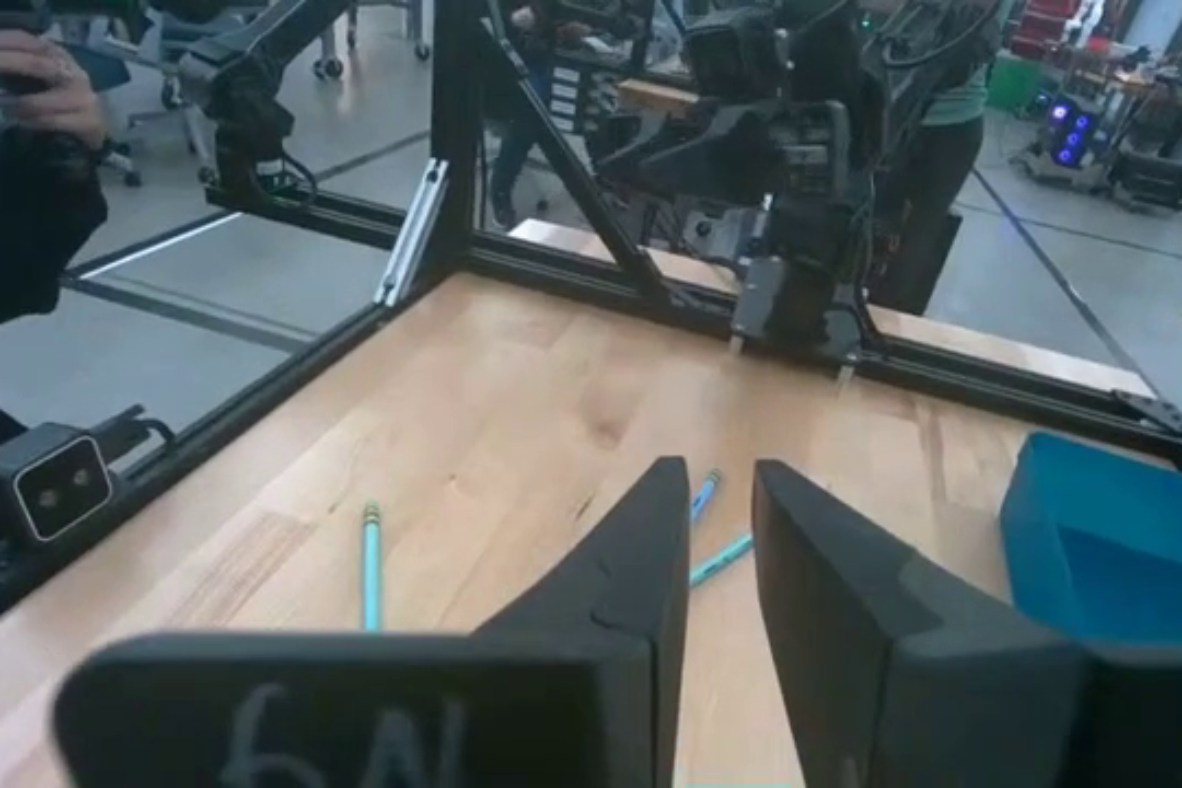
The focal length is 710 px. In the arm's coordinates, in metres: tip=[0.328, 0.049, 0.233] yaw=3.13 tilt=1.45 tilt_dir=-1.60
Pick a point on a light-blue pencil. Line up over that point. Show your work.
Light-blue pencil: at (371, 511)
Going straight down, the gripper lands: below the picture
Error right in the picture: about -0.142 m
Error up in the picture: about 0.250 m
Picture right, in the arm's axes = (cos(yaw), sin(yaw)) = (cos(3.13), sin(3.13)) = (-1.000, 0.012)
Picture up, in the arm's axes = (-sin(yaw), cos(yaw)) = (-0.012, -1.000)
Move = error right * picture right + error up * picture up = -0.142 * (-1.000, 0.012) + 0.250 * (-0.012, -1.000) = (0.139, -0.252) m
Goal = tip + move = (0.328, 0.049) + (0.139, -0.252) = (0.467, -0.203) m
Distance to move = sqrt(0.139^2 + (-0.252)^2) = 0.288 m
Already lined up (within 0.02 m)? 0.288 >= 0.02, so no
